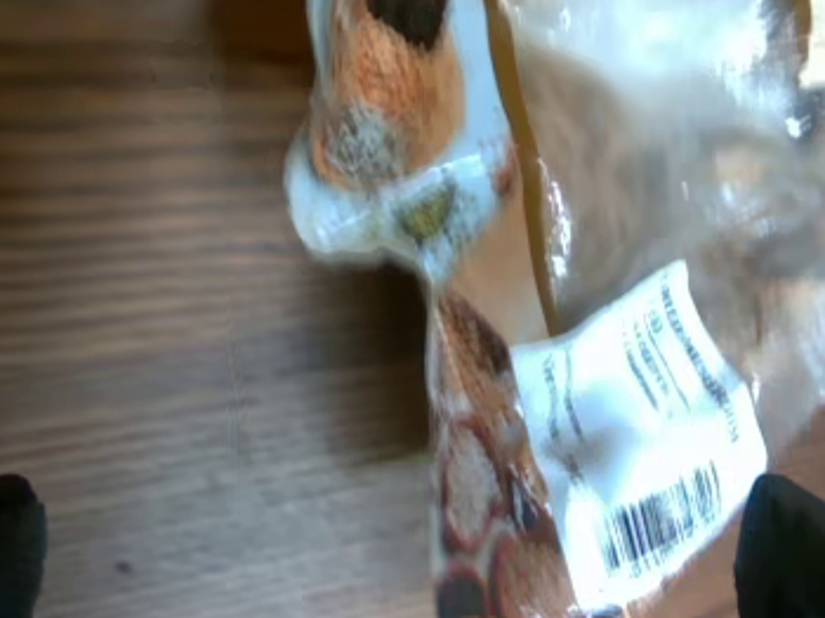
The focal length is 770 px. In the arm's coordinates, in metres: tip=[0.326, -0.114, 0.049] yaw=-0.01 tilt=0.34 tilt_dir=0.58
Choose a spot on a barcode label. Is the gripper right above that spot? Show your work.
Barcode label: pixel (651, 527)
Where the gripper would land: (291, 348)
Error right in the image ~ 0.029 m
Error up in the image ~ 0.004 m
Image right, in the arm's axes = (cos(yaw), sin(yaw)) = (cos(-0.01), sin(-0.01)) = (1.000, -0.010)
Image up, in the arm's axes = (-sin(yaw), cos(yaw)) = (0.010, 1.000)
Move = error right * image right + error up * image up = 0.029 * (1.000, -0.010) + 0.004 * (0.010, 1.000) = (0.029, 0.004) m
New position = tip + move = (0.326, -0.114) + (0.029, 0.004) = (0.355, -0.110) m
Length of the move = sqrt(0.029**2 + 0.004**2) = 0.029 m
Lined up (within 0.02 m)? 0.029 >= 0.02, so no
